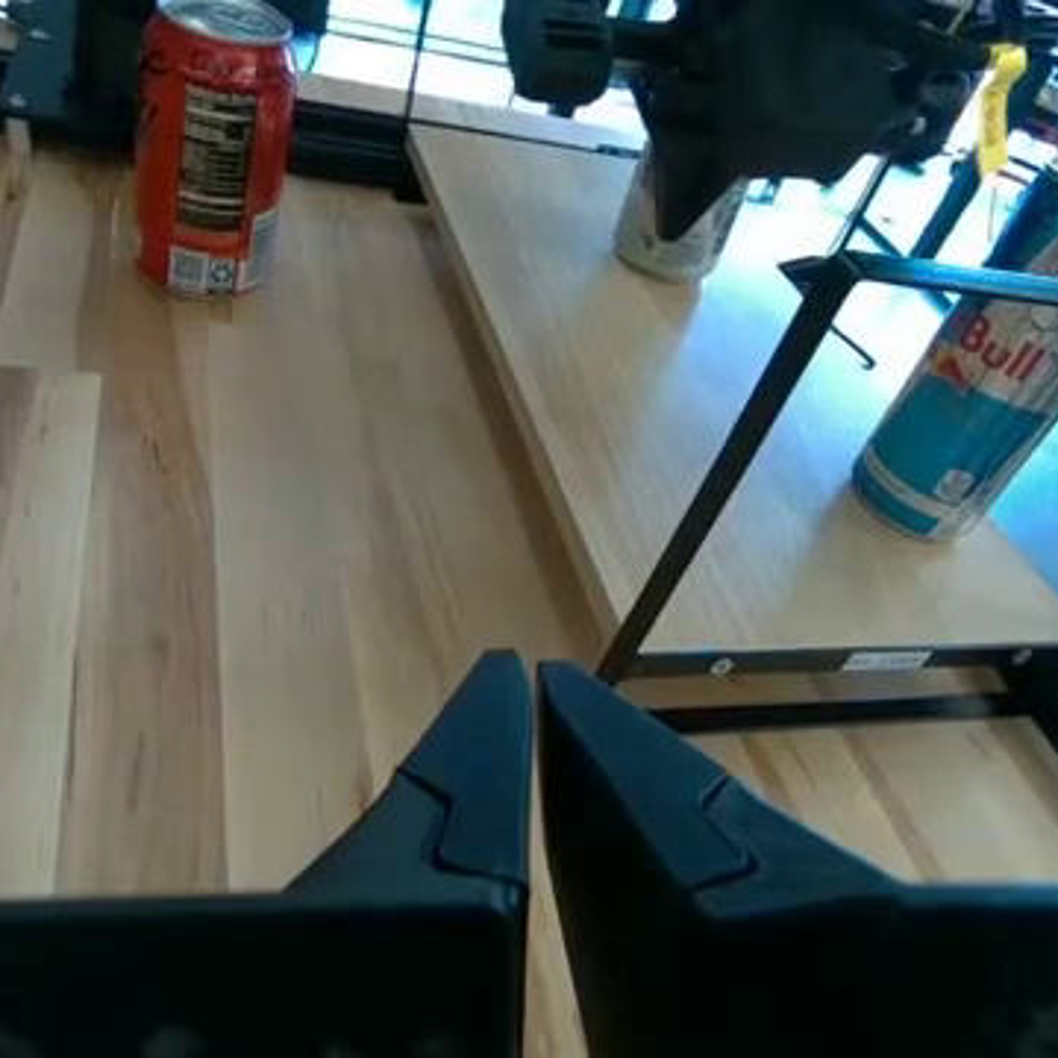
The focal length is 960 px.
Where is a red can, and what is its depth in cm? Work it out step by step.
Location: (218, 63)
Edges: (139, 143), (286, 152)
Apparent size = √((286 − 139)² + (152 − 143)²) = 147 px
Actual size ≈ 6.1 cm
Distance = focal length × actual size ÷ apparent size = 960 × 6.1 ÷ 147 = 39.8 cm
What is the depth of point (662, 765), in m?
0.075
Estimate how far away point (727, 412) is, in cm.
41.0
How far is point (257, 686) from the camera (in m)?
0.303
